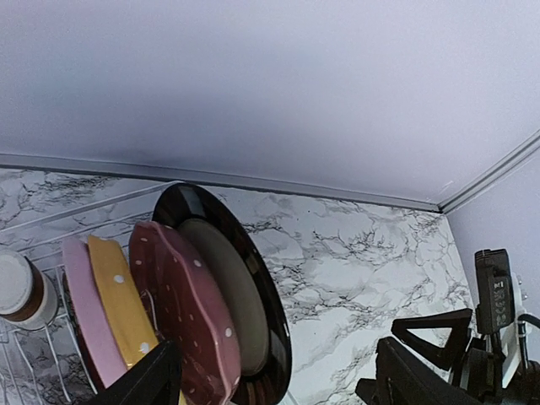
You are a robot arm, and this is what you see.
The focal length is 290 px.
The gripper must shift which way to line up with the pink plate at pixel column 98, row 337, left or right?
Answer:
left
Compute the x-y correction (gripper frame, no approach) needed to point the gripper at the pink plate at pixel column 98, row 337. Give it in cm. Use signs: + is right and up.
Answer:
(-10.4, -3.6)
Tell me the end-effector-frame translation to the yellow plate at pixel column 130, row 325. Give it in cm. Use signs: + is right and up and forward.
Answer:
(-9.0, -3.9, 4.3)
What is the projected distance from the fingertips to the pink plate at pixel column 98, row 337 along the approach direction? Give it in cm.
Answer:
2.6
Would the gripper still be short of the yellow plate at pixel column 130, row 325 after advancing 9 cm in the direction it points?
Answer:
no
